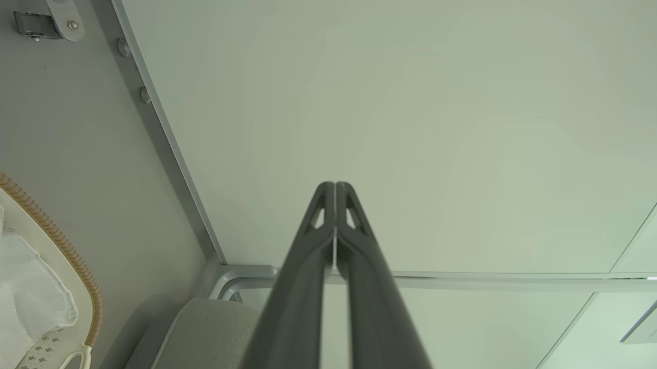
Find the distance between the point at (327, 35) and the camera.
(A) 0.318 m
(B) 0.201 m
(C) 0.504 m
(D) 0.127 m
C
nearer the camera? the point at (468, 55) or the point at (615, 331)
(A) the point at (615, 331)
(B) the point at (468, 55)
B
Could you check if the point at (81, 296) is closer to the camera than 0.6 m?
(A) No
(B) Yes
B
